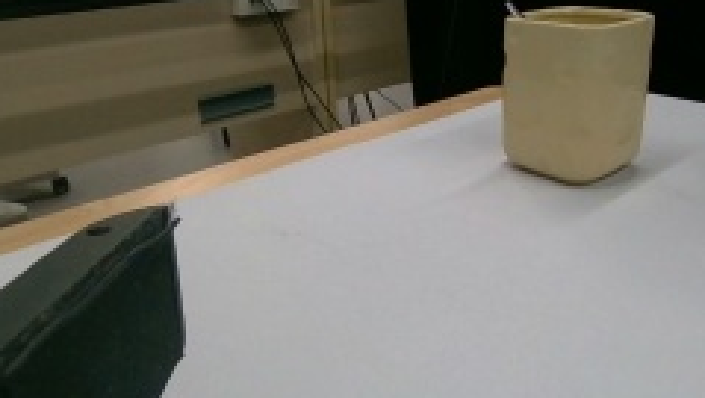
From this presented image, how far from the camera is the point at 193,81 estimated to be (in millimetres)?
1534

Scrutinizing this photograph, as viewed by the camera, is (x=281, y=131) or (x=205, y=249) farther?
(x=281, y=131)

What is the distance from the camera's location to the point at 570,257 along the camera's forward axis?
0.34 m

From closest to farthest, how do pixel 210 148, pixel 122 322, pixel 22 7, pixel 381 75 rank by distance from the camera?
pixel 122 322, pixel 22 7, pixel 381 75, pixel 210 148

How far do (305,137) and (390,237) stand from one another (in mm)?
1458

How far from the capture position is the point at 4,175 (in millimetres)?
1376

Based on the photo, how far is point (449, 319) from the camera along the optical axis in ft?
0.97

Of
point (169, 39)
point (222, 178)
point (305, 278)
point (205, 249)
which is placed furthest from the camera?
point (169, 39)

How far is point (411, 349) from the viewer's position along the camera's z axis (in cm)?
27.9

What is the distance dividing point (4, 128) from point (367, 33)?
89.5cm

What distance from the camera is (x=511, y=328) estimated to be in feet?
0.94

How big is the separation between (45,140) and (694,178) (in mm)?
1312

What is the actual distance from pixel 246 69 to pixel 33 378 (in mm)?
1586

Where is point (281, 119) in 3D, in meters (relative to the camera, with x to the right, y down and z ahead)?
(-0.201, -0.232, 1.877)

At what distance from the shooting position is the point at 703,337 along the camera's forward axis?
0.27 m

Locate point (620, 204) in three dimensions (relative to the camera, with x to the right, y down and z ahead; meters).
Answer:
(0.174, 0.004, 0.400)

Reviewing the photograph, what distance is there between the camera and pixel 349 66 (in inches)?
68.57

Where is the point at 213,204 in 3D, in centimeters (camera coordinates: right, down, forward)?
(-9.3, 0.4, 44.2)

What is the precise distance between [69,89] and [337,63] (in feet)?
2.17

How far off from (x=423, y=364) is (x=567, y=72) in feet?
0.74

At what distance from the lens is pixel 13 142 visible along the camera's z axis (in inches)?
53.60

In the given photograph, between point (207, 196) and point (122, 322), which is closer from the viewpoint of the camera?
point (122, 322)

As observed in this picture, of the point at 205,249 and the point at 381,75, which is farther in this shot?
the point at 381,75
